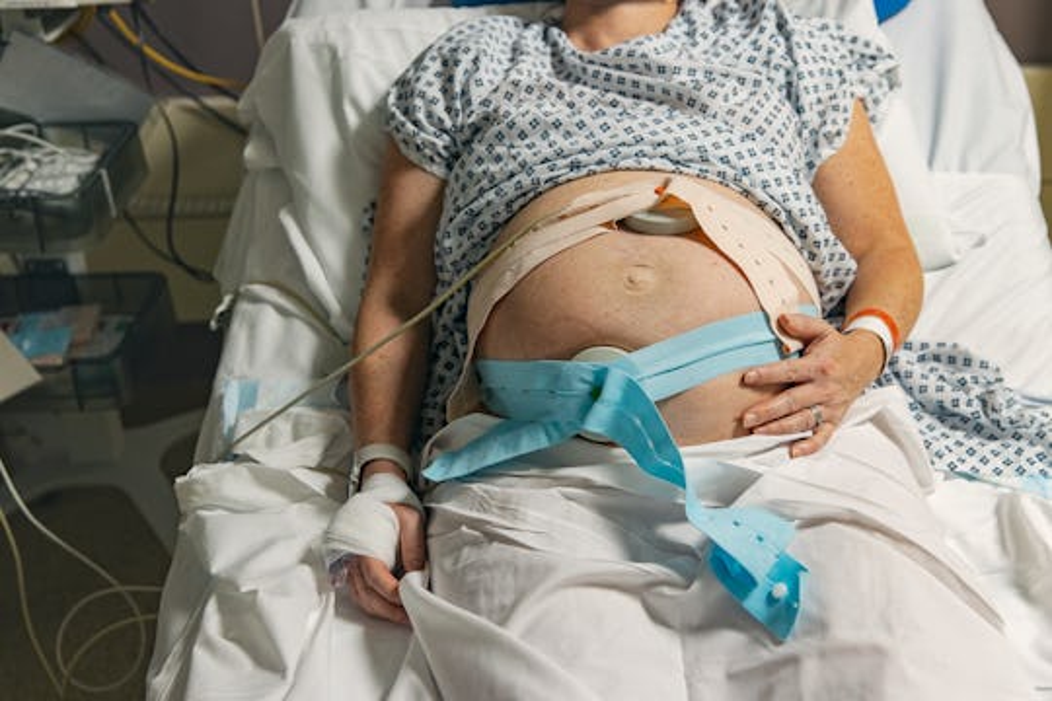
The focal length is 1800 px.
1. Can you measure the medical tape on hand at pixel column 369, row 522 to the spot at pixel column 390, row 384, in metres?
Looks like 0.25 meters.
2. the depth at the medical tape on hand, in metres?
Approximately 1.90 meters.
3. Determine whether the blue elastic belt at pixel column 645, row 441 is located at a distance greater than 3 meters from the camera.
nope
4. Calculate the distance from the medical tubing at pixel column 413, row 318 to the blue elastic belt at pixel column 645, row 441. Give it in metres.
roughly 0.40 meters
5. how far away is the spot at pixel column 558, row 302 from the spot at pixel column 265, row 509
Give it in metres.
That's roughly 0.40 meters.
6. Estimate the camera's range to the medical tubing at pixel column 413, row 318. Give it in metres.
Somewhere near 2.12 meters.
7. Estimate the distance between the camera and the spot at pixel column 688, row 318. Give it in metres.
The camera is 1.95 meters from the spot at pixel column 688, row 318.
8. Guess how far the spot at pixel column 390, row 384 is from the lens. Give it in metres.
Maybe 2.11 meters.
